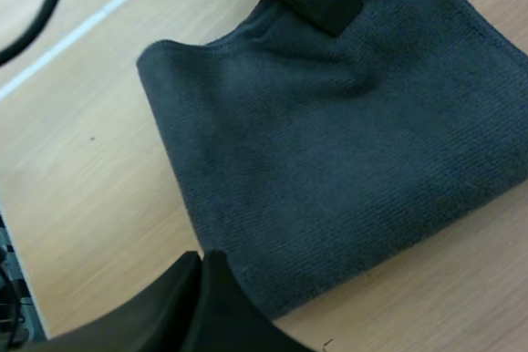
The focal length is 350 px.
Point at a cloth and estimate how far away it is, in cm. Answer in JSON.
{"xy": [325, 152], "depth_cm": 20.1}
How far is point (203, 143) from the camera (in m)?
0.209
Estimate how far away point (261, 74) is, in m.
0.219
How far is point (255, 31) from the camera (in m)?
0.226
